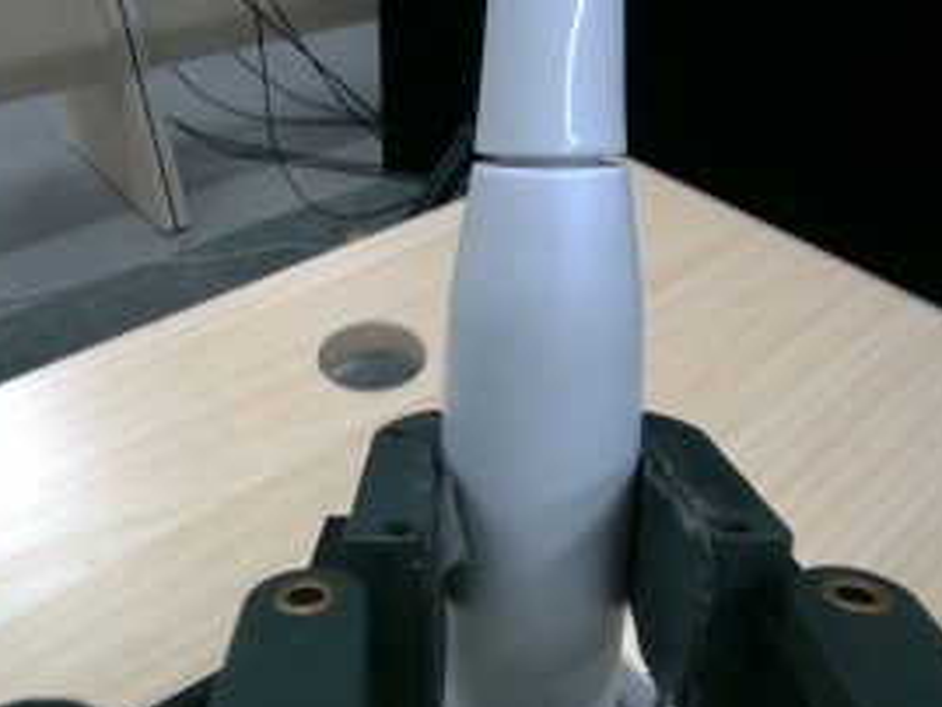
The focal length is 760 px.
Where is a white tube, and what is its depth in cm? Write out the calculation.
Location: (541, 414)
Edges: (460, 502), (628, 502)
Size in the image = 628 − 460 = 168 px
Actual size ≈ 2.0 cm
Depth = focal length × actual size ÷ size in the image = 760 × 2.0 ÷ 168 = 9.0 cm
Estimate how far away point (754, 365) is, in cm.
34.9
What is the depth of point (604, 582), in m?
0.092
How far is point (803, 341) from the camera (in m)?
0.364
